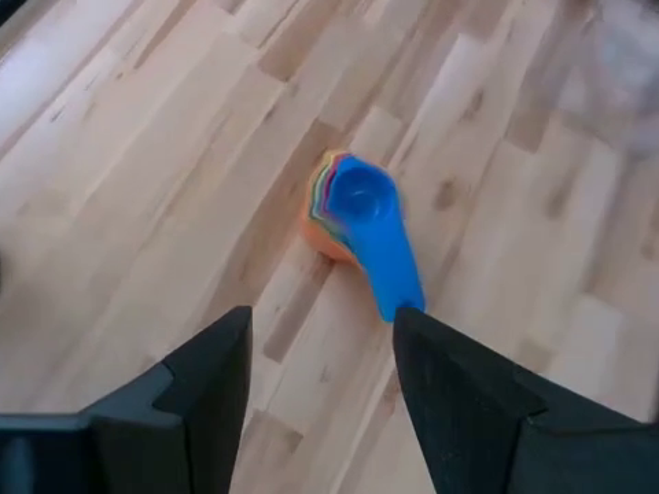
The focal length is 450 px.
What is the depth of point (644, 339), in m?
0.424
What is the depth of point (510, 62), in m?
0.508
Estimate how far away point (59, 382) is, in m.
0.355
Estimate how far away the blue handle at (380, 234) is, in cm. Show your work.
Physical span ≈ 4.5 cm
Edge pixels: (351, 246), (404, 226)
Apparent span = √((404 - 351)² + (246 - 226)²) = 57 px
Distance = focal length · physical span / apparent span = 450 · 4.5 / 57 = 35.5 cm
